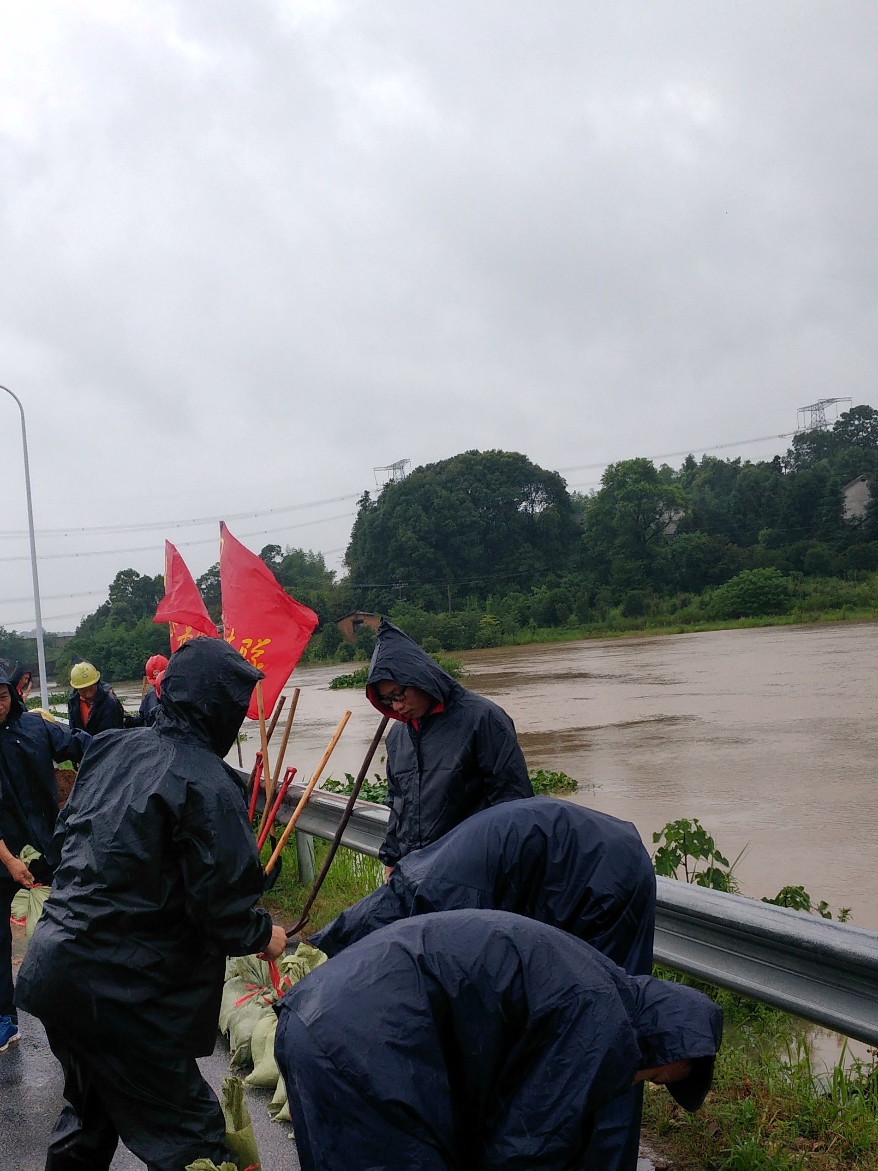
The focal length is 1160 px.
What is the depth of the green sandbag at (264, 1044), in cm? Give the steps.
Opposite edges: (270, 1007), (260, 1089)
Physical size ≈ 32.9 cm
Apparent size = √((270 - 260)² + (1089 - 1007)²) = 83 px
Distance = focal length · physical size / apparent size = 1160 · 32.9 / 83 = 459.8 cm
